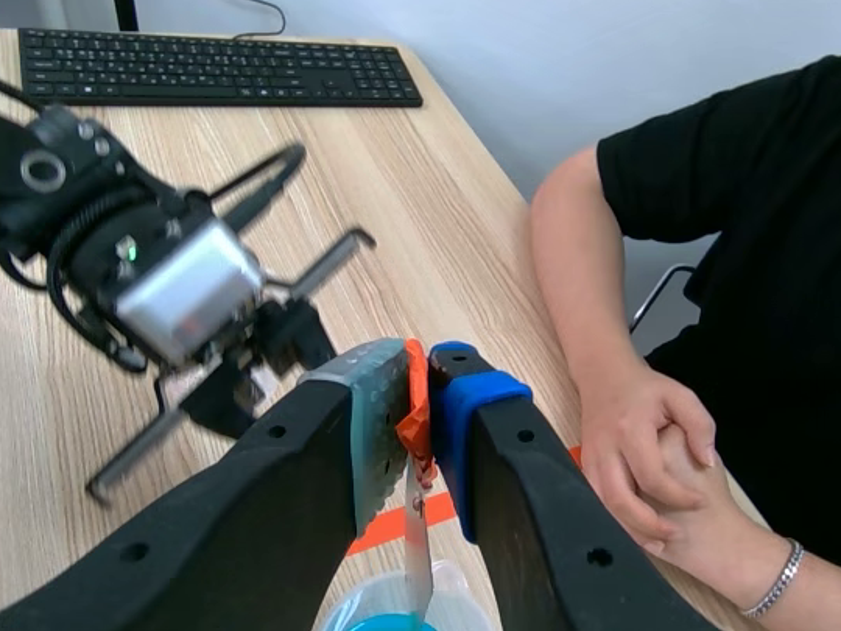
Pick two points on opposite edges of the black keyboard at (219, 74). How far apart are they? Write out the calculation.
Actual span ≈ 41.0 cm
Opposite edges: (20, 64), (412, 84)
Span in pixels = √((412 - 20)² + (84 - 64)²) = 393 px
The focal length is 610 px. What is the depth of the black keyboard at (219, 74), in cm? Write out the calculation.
Distance = focal length × actual span / span in pixels = 610 × 41.0 / 393 = 63.6 cm
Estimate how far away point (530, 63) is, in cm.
83.0
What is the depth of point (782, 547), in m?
0.421
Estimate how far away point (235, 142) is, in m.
0.628
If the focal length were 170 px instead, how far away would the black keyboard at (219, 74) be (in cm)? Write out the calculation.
Distance = focal length × actual span / span in pixels = 170 × 41.0 / 393 = 17.7 cm
